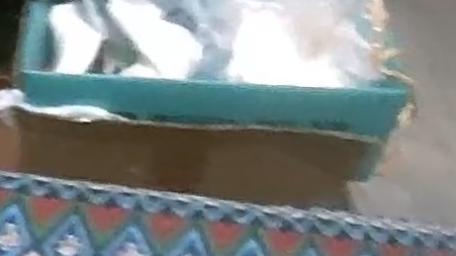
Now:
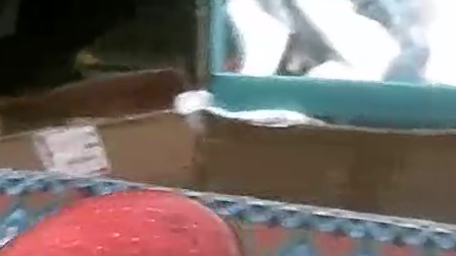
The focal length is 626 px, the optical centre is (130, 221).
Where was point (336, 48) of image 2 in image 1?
[143, 51]
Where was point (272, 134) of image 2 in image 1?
[78, 128]
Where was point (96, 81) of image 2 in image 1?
out of view
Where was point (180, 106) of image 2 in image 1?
out of view
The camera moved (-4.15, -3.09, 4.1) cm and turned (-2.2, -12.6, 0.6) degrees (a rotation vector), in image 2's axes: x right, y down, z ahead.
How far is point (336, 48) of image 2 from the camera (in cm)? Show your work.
In image 1: (143, 51)
Lens distortion: too large to triangulate
Estimated depth ≈ 48.8 cm
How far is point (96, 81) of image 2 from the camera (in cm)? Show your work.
In image 1: out of view, so can't triangulate
Estimated depth ≈ 79.9 cm
